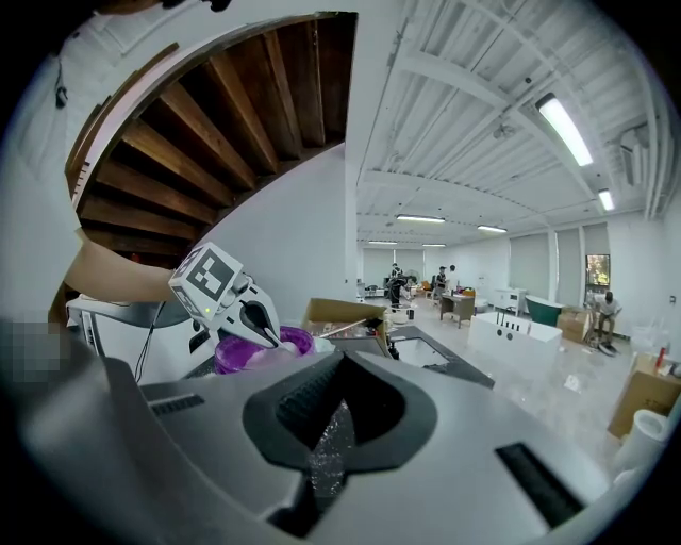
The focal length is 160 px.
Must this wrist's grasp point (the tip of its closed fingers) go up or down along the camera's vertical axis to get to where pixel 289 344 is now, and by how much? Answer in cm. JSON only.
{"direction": "down", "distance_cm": 8.1}

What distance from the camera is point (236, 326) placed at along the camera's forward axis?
0.21m

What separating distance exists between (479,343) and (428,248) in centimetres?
363.1

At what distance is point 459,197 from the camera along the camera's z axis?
7.778ft

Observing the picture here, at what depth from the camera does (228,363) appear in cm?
22.0

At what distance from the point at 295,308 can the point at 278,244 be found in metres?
0.65

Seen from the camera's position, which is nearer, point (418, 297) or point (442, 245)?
point (442, 245)

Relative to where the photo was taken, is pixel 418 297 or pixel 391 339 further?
pixel 418 297

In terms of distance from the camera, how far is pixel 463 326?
11.006 ft

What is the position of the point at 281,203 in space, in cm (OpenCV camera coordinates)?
(-61.8, -67.9, 145.4)

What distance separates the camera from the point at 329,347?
18.37 inches

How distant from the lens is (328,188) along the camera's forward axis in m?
1.52

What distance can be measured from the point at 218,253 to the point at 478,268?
19.938 ft

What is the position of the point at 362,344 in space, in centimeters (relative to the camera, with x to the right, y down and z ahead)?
(7.1, 28.1, 59.7)

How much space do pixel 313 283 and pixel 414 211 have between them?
3.26 metres

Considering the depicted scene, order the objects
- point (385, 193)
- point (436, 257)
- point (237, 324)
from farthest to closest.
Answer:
point (436, 257)
point (385, 193)
point (237, 324)

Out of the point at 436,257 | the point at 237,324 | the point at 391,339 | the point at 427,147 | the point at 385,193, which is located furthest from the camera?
the point at 436,257

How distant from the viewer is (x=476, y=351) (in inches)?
85.21

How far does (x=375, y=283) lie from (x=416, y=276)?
1.49 meters

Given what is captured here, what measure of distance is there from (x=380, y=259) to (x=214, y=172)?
470.6 centimetres

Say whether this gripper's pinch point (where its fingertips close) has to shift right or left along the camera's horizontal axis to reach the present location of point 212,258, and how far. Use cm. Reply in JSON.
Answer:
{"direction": "left", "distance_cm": 16.5}

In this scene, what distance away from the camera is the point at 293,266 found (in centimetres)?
151.9

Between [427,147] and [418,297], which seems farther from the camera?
[418,297]

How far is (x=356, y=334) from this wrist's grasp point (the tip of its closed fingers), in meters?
1.01

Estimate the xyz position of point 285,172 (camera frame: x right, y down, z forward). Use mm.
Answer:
(-586, -1002, 1410)

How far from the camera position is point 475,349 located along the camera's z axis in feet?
7.33

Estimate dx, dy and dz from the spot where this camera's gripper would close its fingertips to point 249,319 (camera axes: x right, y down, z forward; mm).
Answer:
(-160, 30, 147)
